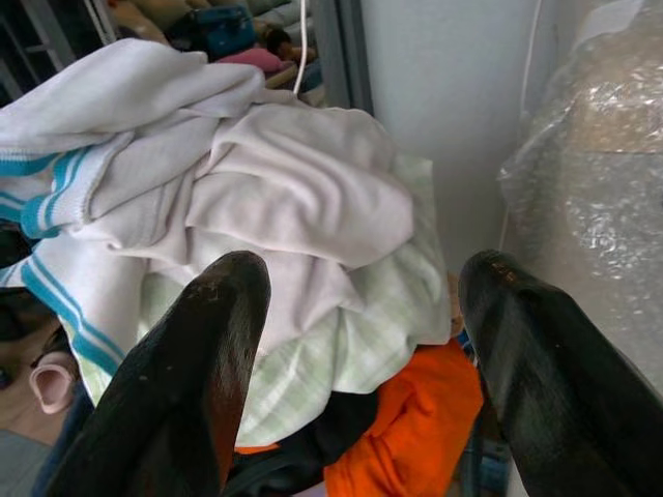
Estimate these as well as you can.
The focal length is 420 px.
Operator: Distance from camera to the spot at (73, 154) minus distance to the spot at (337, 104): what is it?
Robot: -0.604 m
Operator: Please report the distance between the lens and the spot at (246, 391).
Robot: 0.087 m
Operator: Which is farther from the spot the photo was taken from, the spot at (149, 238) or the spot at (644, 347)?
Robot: the spot at (644, 347)
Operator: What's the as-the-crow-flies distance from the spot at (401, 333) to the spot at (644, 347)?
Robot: 0.192 m
